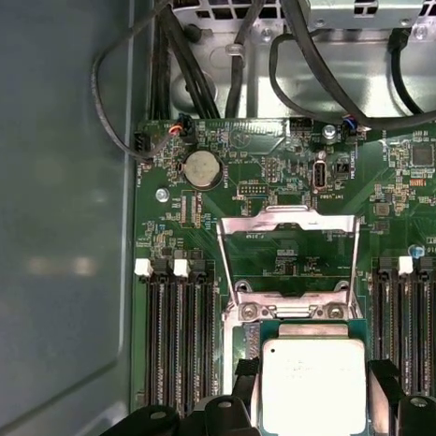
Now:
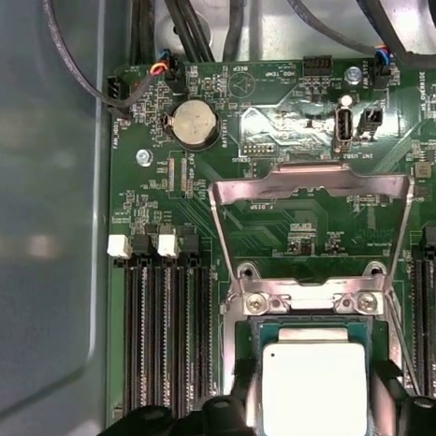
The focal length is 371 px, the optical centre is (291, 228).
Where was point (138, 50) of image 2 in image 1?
[156, 102]
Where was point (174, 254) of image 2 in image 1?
[186, 274]
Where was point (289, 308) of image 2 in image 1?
[275, 316]
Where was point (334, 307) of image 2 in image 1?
[310, 316]
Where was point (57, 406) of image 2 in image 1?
[97, 389]
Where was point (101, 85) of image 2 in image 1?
[128, 139]
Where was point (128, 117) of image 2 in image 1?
[149, 162]
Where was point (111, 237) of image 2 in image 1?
[138, 260]
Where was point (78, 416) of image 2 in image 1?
[111, 398]
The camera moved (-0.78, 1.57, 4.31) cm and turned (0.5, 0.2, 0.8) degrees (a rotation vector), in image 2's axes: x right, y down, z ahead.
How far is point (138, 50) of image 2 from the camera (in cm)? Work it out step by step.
Match in image 1: (156, 102)
Lens distortion: small
Corrected for the turn = (156, 102) rotated by (-0.5, -0.2, -0.8) degrees = (153, 107)
Parallax in y = 107 - 50 = 57 px
Pixels from centre = 107 - 228 = -121 px
Depth = (focal length × move down - pixels from centre × move ahead) / parallax = (371 × 1.57 - (-121) × 4.31) / 57 = (582.47 - (-521.51)) / 57 = 1103.98 / 57 = 19.4 cm
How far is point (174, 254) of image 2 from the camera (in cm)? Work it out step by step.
Match in image 1: (186, 274)
Lens distortion: small
Corrected for the turn = (186, 274) rotated by (-0.5, -0.2, -0.8) degrees = (185, 279)
Parallax in y = 279 - 254 = 25 px
Pixels from centre = 279 - 228 = 51 px
Depth = (focal length × move down - pixels from centre × move ahead) / parallax = (371 × 1.57 - 51 × 4.31) / 25 = (582.47 - 219.81) / 25 = 362.66 / 25 = 14.5 cm
